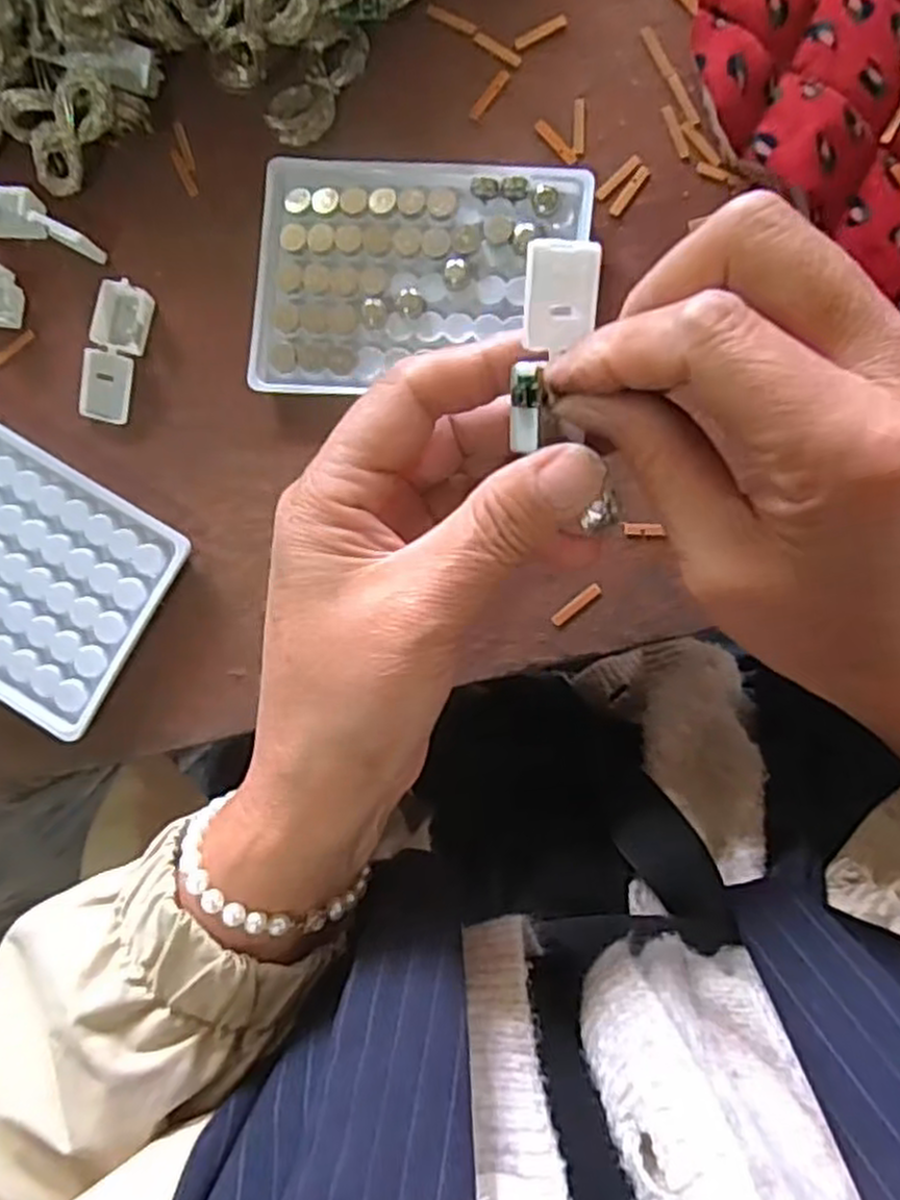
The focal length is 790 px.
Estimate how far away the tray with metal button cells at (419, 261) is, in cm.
30.9
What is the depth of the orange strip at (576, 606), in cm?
30.5
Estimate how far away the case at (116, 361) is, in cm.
32.1
